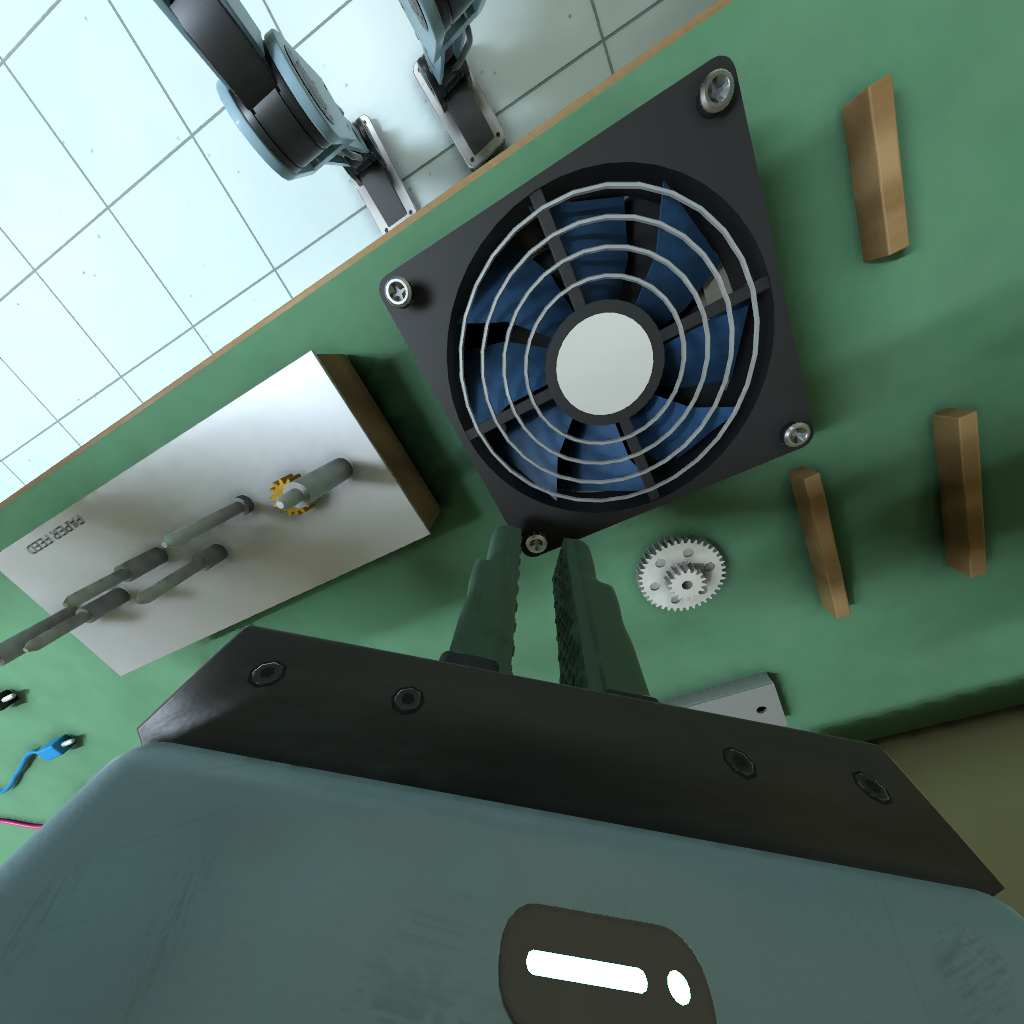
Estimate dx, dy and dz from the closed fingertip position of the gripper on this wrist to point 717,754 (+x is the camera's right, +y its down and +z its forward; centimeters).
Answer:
(2.1, 2.0, -9.5)

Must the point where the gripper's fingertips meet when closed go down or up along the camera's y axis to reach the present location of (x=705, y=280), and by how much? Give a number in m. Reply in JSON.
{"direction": "up", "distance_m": 0.104}

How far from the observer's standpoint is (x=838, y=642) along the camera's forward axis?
251mm

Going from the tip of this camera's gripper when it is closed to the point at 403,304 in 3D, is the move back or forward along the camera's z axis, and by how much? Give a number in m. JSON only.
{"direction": "back", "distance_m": 0.028}

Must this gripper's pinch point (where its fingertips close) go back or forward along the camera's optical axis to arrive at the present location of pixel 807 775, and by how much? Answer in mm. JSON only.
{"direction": "back", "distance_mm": 95}

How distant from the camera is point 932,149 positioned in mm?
154

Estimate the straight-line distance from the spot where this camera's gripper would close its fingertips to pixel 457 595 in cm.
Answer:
12.1

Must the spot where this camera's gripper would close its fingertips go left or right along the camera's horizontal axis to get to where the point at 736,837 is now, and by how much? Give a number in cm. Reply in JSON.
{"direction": "right", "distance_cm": 1.8}

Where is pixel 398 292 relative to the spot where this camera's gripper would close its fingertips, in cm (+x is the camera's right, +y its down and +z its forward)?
(-4.8, -9.0, -2.7)

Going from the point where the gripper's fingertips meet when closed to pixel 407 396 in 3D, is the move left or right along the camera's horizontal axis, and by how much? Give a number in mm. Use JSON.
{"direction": "left", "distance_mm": 68}

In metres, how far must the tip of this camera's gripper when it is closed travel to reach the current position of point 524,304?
0.094

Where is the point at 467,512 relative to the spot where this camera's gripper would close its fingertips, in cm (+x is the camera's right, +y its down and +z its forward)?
(-3.8, -1.7, 7.9)

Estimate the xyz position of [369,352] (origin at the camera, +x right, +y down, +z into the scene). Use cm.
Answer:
(-7.6, -8.5, 19.8)

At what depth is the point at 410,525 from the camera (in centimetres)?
19.5

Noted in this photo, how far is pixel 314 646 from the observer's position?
0.198 ft

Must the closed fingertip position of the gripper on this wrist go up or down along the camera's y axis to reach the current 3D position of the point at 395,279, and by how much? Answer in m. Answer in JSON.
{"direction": "up", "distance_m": 0.092}

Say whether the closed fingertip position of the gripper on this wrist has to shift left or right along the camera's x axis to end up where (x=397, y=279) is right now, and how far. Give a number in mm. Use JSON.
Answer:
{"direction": "left", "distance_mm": 47}
